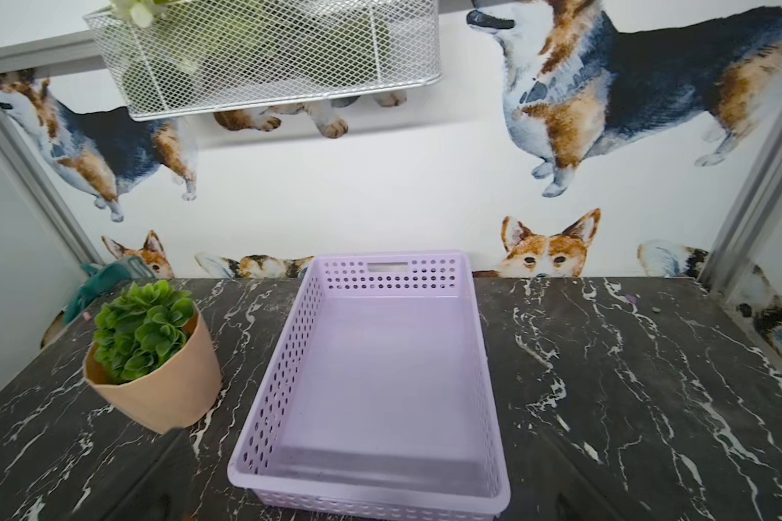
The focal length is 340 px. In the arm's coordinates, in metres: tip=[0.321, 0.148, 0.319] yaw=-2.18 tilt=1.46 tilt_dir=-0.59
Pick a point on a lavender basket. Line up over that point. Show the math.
Lavender basket: at (371, 437)
Where the gripper would land: below the picture
Gap right in the picture ≈ -0.038 m
Gap up in the picture ≈ 0.177 m
Picture right, in the arm's axes = (cos(yaw), sin(yaw)) = (cos(-2.18), sin(-2.18)) = (-0.572, -0.820)
Picture up, in the arm's axes = (-sin(yaw), cos(yaw)) = (0.820, -0.572)
Move = gap right · picture right + gap up · picture up = -0.038 · (-0.572, -0.820) + 0.177 · (0.820, -0.572) = (0.167, -0.070) m
Target = tip + move = (0.321, 0.148) + (0.167, -0.070) = (0.488, 0.078) m
Distance to move = √(0.167² + (-0.070)²) = 0.181 m
Lined up before the move (within 0.02 m)? 0.181 ≥ 0.02, so no
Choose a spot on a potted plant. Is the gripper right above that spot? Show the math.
Potted plant: at (152, 367)
Where the gripper would land: below the picture
Gap right in the picture ≈ -0.286 m
Gap up in the picture ≈ 0.216 m
Picture right, in the arm's axes = (cos(yaw), sin(yaw)) = (cos(-2.18), sin(-2.18)) = (-0.572, -0.820)
Picture up, in the arm's axes = (-sin(yaw), cos(yaw)) = (0.820, -0.572)
Move = gap right · picture right + gap up · picture up = -0.286 · (-0.572, -0.820) + 0.216 · (0.820, -0.572) = (0.341, 0.111) m
Target = tip + move = (0.321, 0.148) + (0.341, 0.111) = (0.662, 0.259) m
Distance to move = √(0.341² + 0.111²) = 0.359 m
Lined up (within 0.02 m)? 0.359 ≥ 0.02, so no
